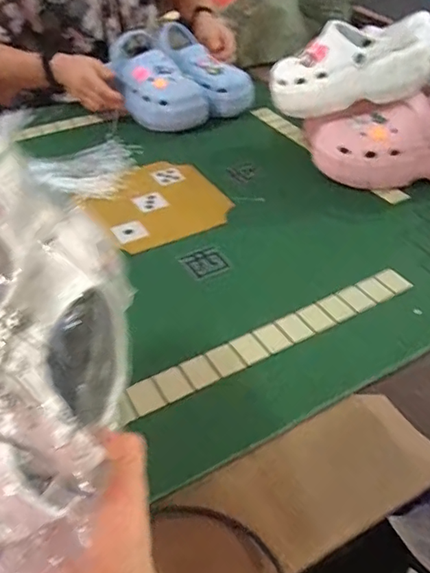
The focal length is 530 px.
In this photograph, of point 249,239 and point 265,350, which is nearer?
point 265,350

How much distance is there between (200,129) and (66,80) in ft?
0.927

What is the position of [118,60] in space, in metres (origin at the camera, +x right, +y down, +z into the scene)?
(-0.198, -0.464, 1.076)

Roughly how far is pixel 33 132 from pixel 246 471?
80.0 cm

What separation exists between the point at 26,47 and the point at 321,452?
1.064m

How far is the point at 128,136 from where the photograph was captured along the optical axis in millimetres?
1029

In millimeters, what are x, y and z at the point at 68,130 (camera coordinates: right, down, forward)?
(-289, -309, 1046)

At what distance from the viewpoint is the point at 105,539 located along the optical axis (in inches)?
11.91

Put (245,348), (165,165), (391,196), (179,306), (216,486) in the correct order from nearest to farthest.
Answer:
1. (216,486)
2. (245,348)
3. (179,306)
4. (391,196)
5. (165,165)

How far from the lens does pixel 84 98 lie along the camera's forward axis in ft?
3.486

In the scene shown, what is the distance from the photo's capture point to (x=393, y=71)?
2.594 ft

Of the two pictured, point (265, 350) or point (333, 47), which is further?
point (333, 47)

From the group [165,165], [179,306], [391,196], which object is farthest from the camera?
[165,165]

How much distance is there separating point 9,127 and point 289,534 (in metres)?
0.879

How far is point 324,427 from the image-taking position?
516mm

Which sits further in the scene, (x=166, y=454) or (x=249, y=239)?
(x=249, y=239)

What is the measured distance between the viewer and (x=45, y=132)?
40.57 inches

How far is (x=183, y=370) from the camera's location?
577mm

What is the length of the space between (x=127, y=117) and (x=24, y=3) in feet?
1.128

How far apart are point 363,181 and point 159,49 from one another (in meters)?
0.518

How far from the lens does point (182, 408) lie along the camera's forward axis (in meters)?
0.544

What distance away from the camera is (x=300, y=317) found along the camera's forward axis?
24.85 inches

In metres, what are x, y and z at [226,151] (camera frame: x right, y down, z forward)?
(0.022, -0.256, 0.989)
